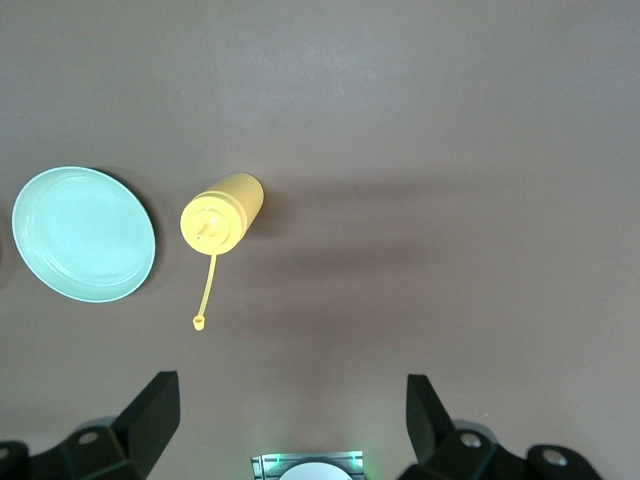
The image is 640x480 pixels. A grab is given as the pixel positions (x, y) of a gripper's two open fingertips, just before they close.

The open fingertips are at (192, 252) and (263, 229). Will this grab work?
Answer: Yes

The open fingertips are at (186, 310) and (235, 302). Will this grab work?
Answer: No

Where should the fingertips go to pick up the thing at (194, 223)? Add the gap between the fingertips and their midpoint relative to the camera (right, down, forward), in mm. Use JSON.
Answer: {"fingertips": [[195, 190], [235, 249]], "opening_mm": 74, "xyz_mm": [-112, -22, 407]}

